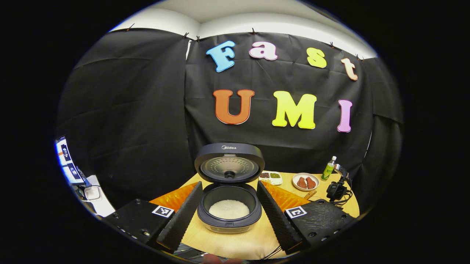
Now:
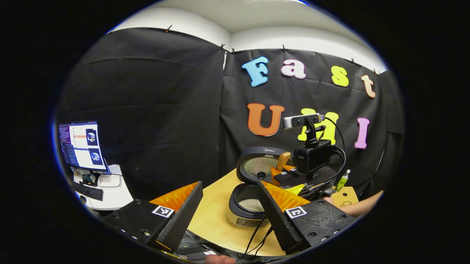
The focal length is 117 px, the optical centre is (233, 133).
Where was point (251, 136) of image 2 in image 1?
[220, 126]
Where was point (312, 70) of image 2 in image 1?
[285, 51]
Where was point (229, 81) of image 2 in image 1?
[193, 70]
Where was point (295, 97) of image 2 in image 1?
[265, 80]
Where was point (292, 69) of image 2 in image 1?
[262, 51]
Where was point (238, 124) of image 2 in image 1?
[205, 114]
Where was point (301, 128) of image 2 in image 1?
[275, 112]
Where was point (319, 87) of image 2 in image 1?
[293, 68]
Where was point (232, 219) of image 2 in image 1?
[206, 226]
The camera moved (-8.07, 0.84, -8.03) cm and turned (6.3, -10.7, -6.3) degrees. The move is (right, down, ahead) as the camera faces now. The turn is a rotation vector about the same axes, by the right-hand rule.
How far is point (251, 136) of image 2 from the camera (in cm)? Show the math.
Match in image 1: (220, 126)
Lens distortion: small
Corrected for the turn = (220, 126) rotated by (-6.3, 10.7, 6.3) degrees = (242, 139)
Shift in x = 242 - 251 = -9 px, too small to triangulate
Estimated depth ≈ 97.8 cm
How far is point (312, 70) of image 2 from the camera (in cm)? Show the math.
Match in image 1: (285, 51)
Lens distortion: too large to triangulate
Estimated depth ≈ 69.1 cm
